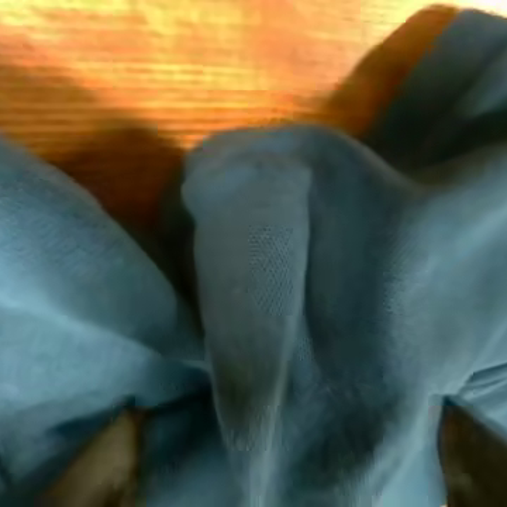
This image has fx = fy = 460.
For the next grasp on the washed-out-looking blue cloth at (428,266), shift left or shift right?
(1) left
(2) right
=> 2
Forward gap along the tool axis between gripper tips and the washed-out-looking blue cloth?
(1) 28 mm
(2) 46 mm
(3) 122 mm
(4) 75 mm
=> 2
What is the vertical displacement of the washed-out-looking blue cloth from the gripper axis in the tool frame?
=> 11 mm up.
